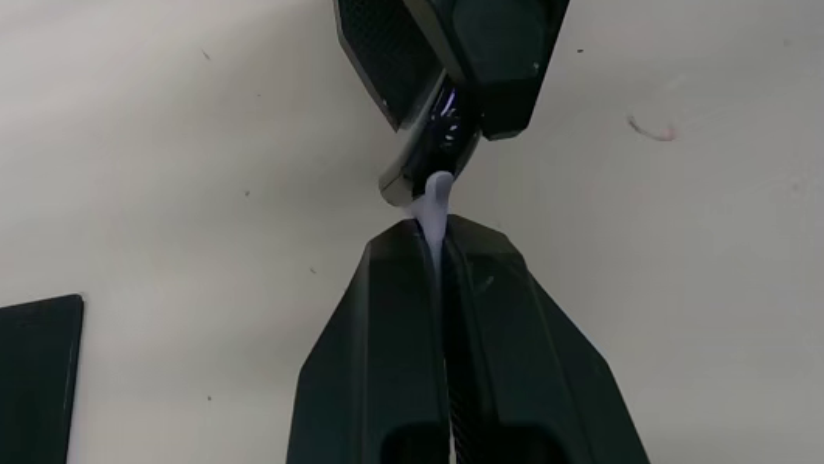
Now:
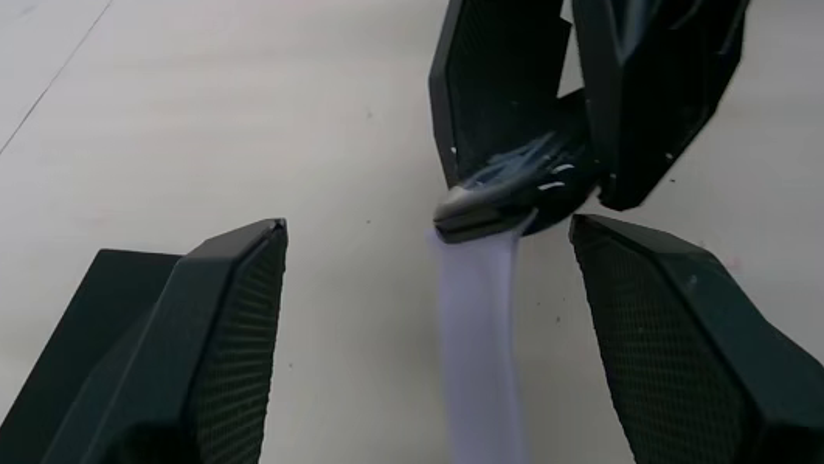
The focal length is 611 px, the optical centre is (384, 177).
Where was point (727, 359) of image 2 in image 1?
on the gripper
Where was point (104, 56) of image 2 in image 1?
out of view
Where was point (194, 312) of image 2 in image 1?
on the gripper
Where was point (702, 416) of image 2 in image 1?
on the gripper
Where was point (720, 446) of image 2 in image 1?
on the gripper
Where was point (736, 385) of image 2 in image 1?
on the gripper
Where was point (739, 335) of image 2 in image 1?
on the gripper
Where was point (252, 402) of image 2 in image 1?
on the gripper
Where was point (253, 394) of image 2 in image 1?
on the gripper
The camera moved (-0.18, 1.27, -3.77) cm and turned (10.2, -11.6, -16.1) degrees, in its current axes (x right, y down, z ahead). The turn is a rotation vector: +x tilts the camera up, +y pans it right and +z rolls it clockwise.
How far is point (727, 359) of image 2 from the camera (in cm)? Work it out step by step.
In image 1: it moves with the camera, so can't triangulate
Depth: about 6.0 cm
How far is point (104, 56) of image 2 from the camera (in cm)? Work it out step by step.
In image 1: out of view, so can't triangulate
Depth: about 34.2 cm
